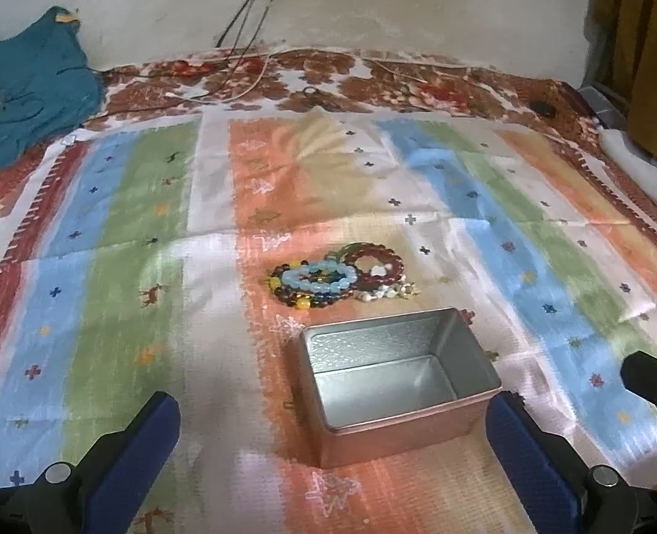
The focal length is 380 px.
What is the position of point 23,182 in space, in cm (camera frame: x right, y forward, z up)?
(-57.6, 53.0, 17.1)

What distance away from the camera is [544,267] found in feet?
1.584

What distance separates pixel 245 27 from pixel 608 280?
1.084 meters

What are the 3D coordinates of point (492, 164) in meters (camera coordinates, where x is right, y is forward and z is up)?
(0.338, 0.713, 0.216)

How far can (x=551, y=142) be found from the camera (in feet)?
2.932

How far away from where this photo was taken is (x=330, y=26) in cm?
96.6

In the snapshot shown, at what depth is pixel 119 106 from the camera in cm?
76.1

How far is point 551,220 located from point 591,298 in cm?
18.7

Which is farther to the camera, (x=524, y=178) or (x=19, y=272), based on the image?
(x=524, y=178)

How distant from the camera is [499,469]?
26.0cm

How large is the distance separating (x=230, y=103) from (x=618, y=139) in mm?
1146

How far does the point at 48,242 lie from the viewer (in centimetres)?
42.1

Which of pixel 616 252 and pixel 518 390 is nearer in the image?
pixel 518 390

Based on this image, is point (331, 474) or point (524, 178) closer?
point (331, 474)

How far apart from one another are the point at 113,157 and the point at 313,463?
2.023 ft

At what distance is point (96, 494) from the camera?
59mm

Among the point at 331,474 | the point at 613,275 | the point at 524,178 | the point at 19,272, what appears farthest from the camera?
the point at 524,178

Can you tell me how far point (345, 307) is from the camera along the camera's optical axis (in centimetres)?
40.2

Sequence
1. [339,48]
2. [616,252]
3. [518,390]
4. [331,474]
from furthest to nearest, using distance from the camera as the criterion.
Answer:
[339,48]
[616,252]
[518,390]
[331,474]

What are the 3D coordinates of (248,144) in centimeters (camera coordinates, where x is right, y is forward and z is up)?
(-14.3, 64.3, 22.1)

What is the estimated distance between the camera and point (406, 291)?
0.421 m

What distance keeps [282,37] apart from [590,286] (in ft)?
3.328

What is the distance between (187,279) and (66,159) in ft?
1.534
